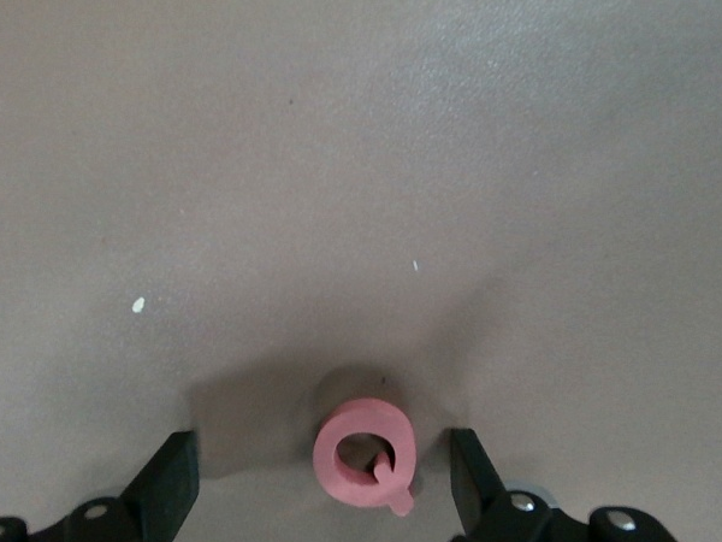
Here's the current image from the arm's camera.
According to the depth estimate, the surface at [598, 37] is 13.4 cm from the camera.
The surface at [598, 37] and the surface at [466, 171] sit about 5.3 cm from each other.
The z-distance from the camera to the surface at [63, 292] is 14.5 cm.
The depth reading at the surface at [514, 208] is 14.0 cm.
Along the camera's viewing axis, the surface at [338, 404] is 14.9 cm out.
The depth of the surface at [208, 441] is 15.1 cm.
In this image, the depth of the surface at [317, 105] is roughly 13.8 cm.
